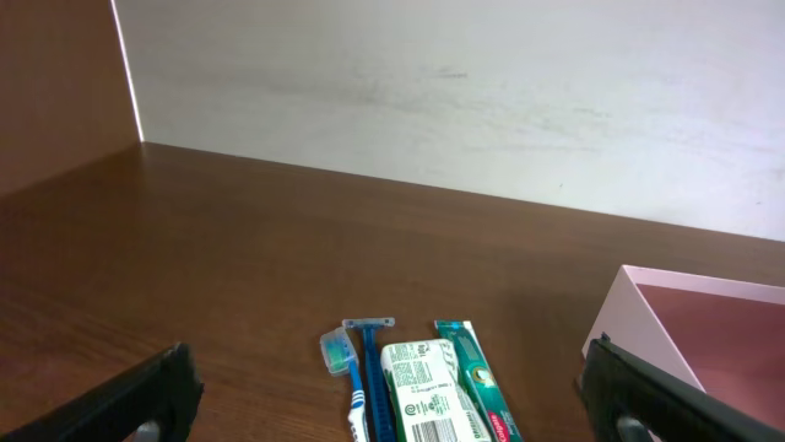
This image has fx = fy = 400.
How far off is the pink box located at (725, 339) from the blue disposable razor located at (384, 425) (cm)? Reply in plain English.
The distance of the blue disposable razor located at (384, 425) from the pink box located at (725, 339) is about 28.8 centimeters.
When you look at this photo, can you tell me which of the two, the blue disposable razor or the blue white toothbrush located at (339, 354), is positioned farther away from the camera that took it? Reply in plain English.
Comparing how far the blue disposable razor and the blue white toothbrush located at (339, 354) are from the camera, the farther is the blue white toothbrush.
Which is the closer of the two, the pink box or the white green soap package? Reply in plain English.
From the camera's viewpoint, the closer of the pink box and the white green soap package is the white green soap package.
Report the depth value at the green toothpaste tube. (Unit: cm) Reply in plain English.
The picture puts the green toothpaste tube at a depth of 29.5 centimeters.
